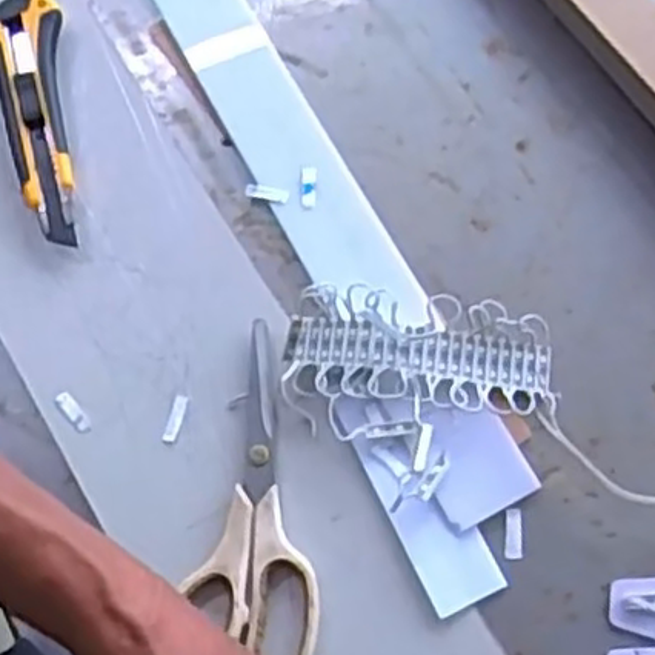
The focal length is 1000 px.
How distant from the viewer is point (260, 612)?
1.624ft

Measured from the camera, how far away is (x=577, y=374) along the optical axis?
0.530 meters

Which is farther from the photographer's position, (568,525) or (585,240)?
(585,240)

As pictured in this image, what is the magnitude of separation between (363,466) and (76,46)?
313 millimetres

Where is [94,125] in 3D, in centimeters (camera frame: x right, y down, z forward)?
(-13.8, -12.0, 60.4)

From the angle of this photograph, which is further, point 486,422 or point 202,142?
point 202,142

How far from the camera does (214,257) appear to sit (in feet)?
1.877

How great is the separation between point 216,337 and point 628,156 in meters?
0.258

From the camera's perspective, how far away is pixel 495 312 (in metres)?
0.522

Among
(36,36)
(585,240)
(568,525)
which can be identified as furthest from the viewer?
(36,36)

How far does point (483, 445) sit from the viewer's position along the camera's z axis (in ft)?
1.686

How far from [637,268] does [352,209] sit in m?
0.163

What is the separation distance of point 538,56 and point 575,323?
0.566 feet

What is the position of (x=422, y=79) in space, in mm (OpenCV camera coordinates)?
(58, -151, 603)

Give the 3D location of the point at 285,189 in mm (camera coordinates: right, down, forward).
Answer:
(-24, -79, 574)

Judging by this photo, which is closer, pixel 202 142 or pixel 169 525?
pixel 169 525

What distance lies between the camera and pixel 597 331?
1.762ft

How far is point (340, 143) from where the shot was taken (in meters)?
0.590

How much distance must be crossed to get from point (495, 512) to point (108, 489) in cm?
20.3

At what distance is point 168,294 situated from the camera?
0.566m

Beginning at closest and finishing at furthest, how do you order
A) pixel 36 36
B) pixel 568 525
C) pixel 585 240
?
pixel 568 525
pixel 585 240
pixel 36 36

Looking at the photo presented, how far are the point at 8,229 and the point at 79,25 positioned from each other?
13.6 centimetres

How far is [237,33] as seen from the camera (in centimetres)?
61.2
